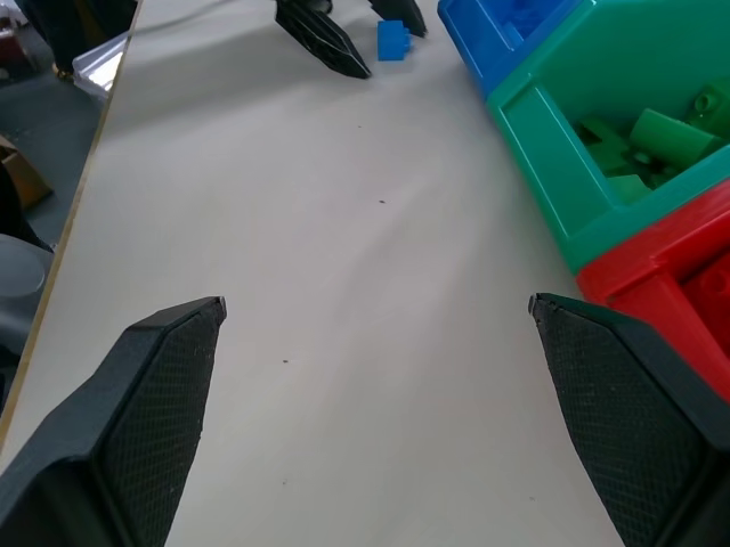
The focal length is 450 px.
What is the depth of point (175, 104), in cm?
30.3
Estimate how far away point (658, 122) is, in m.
0.201
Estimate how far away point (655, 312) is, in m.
0.146
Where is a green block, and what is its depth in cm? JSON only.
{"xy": [665, 137], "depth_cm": 20.2}
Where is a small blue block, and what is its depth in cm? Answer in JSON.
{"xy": [394, 37], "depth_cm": 32.1}
